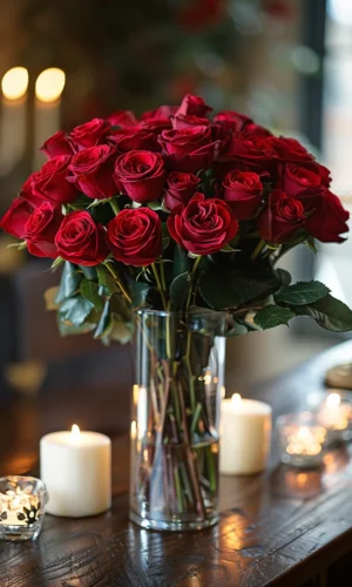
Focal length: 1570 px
A gripper closing on the white pillar candle located at (76, 472) needs an opening of about 0.08 metres.
Weighing the green leaf located at (236, 285) against the glass candle holder located at (302, 439) for camera distance, the nearer is the green leaf.
The breadth of the glass candle holder located at (302, 439) is about 0.07 metres.
The span of the green leaf located at (236, 285) along its longest direction is 0.09 metres.
Lengthwise, the clear glass vase comes in at around 0.23 metres.
The real-world width of the red rose located at (203, 225) is close to 0.07 metres.
